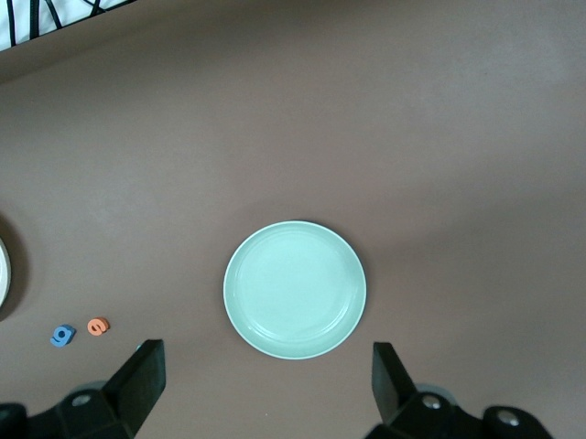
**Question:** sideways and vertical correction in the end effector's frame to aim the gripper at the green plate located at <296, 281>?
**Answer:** right by 0.6 inches, down by 2.6 inches

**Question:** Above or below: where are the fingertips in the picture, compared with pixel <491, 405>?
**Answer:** above

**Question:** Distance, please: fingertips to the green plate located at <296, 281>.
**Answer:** 13.7 inches

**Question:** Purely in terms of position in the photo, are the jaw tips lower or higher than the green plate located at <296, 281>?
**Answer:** lower

